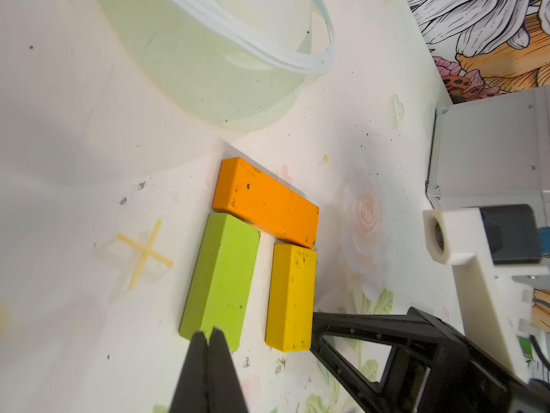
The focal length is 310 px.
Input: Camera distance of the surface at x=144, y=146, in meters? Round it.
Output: 0.14 meters
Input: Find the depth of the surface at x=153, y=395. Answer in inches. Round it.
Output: 6 inches
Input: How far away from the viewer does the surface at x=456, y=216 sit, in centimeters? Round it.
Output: 21 centimeters
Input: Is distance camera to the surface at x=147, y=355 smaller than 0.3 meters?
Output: yes
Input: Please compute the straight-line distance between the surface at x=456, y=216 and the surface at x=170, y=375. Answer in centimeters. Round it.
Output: 18 centimeters
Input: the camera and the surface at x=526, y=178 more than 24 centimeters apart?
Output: yes
